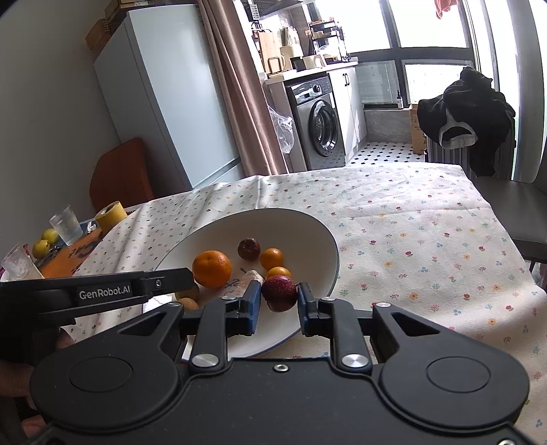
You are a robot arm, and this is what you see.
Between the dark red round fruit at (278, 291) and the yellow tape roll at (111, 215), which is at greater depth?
yellow tape roll

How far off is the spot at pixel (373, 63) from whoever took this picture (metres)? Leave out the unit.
2.183

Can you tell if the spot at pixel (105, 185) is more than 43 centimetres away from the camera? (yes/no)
Yes

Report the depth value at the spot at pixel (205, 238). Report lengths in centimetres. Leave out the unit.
31.9

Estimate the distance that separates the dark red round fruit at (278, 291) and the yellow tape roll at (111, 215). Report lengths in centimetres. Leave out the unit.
56.3

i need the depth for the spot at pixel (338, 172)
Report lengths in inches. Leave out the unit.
17.9

